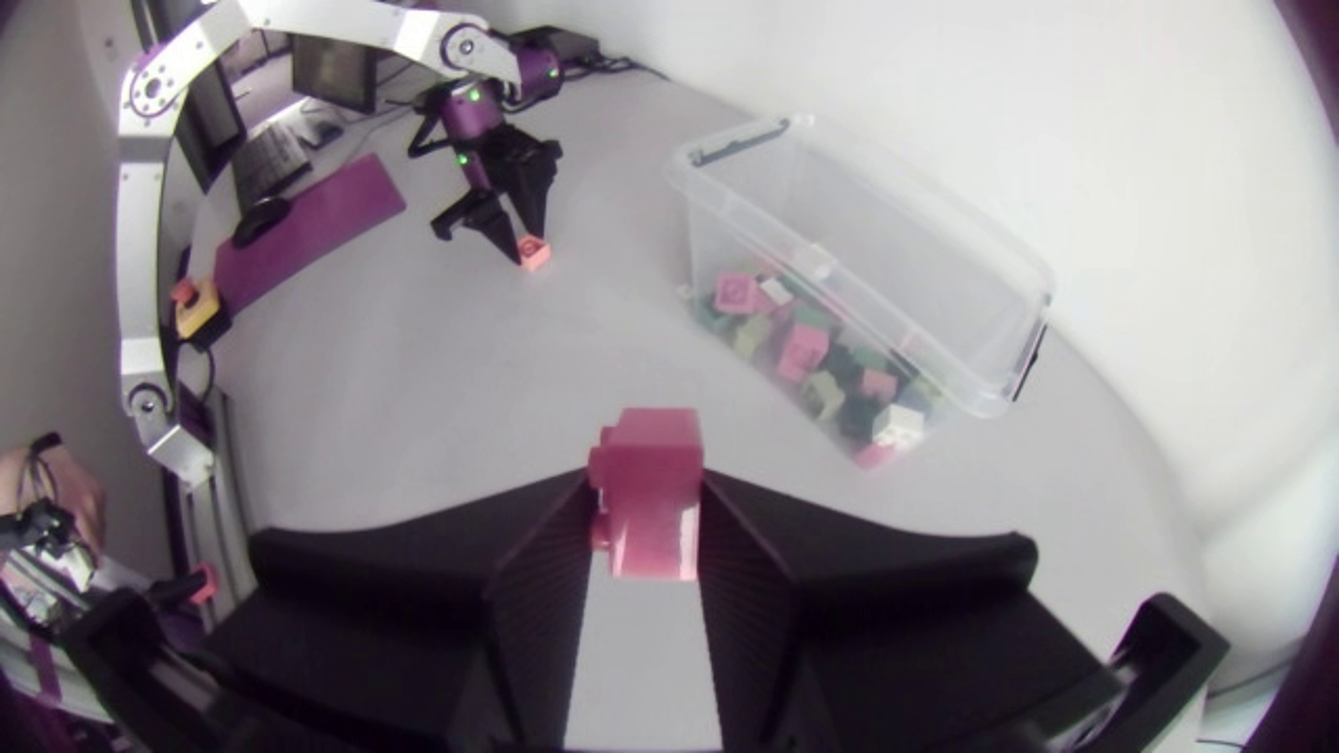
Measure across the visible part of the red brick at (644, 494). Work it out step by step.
Physical span ≈ 3.8 cm
Edges: (644, 408), (644, 578)
Span in pixels = 578 − 408 = 170 px
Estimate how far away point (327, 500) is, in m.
0.339
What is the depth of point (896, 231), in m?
0.380
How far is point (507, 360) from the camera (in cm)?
43.1
